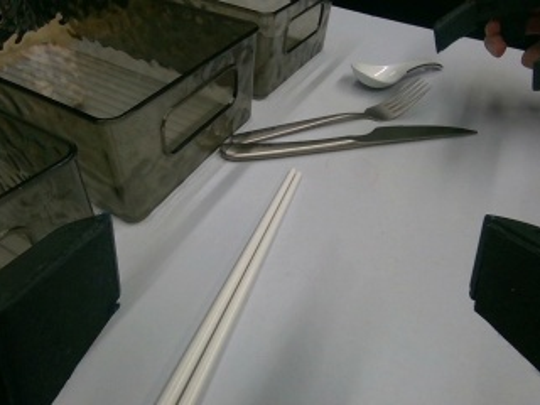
<question>Which object has the greater depth, the point at column 448, row 144 or the chopsticks seen at column 242, row 277?
A. the chopsticks seen at column 242, row 277
B. the point at column 448, row 144</question>
<answer>B. the point at column 448, row 144</answer>
<question>What's the camera's distance to the point at column 289, row 230?
A. 23.6 centimetres
B. 39.6 centimetres</question>
<answer>A. 23.6 centimetres</answer>
<question>Camera-to-point at column 2, row 139 range?
A. 27.2 centimetres
B. 18.6 centimetres
C. 57.8 centimetres
D. 39.6 centimetres</question>
<answer>B. 18.6 centimetres</answer>
<question>From the camera's point of view, which is nearer: the point at column 213, row 205 or the point at column 226, row 356?
A. the point at column 226, row 356
B. the point at column 213, row 205</question>
<answer>A. the point at column 226, row 356</answer>
<question>Guess how far the point at column 83, row 324 is from the lens.
A. 7.3 centimetres
B. 14.0 centimetres</question>
<answer>A. 7.3 centimetres</answer>
<question>distance from camera to the point at column 343, row 388?
A. 17.3 centimetres
B. 31.8 centimetres
C. 9.4 centimetres
D. 5.1 centimetres</question>
<answer>A. 17.3 centimetres</answer>
